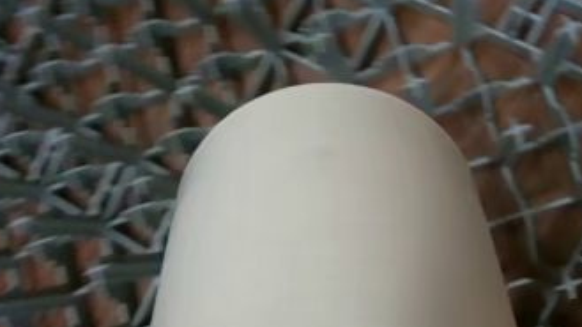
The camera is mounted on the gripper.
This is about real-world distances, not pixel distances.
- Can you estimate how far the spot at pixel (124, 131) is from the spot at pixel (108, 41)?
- ~6.3 centimetres
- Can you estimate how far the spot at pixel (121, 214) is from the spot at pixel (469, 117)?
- ~23.4 centimetres
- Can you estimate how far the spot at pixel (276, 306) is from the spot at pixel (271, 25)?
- ~32.5 centimetres
